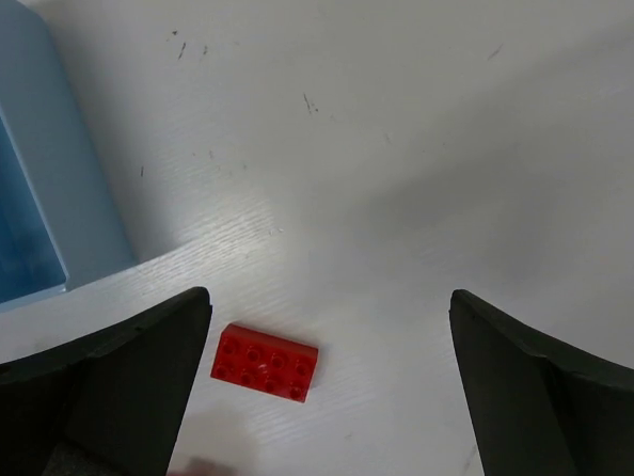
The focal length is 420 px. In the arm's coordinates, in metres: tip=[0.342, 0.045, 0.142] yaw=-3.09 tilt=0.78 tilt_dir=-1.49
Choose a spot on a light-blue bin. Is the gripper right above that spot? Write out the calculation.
Light-blue bin: at (59, 231)
Going straight down, the gripper lands at: (342, 255)
Offset right in the picture ≈ -0.140 m
Offset up in the picture ≈ 0.019 m
Picture right, in the arm's axes = (cos(yaw), sin(yaw)) = (cos(-3.09), sin(-3.09)) = (-0.999, -0.052)
Picture up, in the arm's axes = (-sin(yaw), cos(yaw)) = (0.052, -0.999)
Move = offset right · picture right + offset up · picture up = -0.140 · (-0.999, -0.052) + 0.019 · (0.052, -0.999) = (0.141, -0.012) m
New position = tip + move = (0.342, 0.045) + (0.141, -0.012) = (0.483, 0.033) m
Distance to move = √(0.141² + (-0.012)²) = 0.142 m
Lined up (within 0.02 m)? 0.142 ≥ 0.02, so no
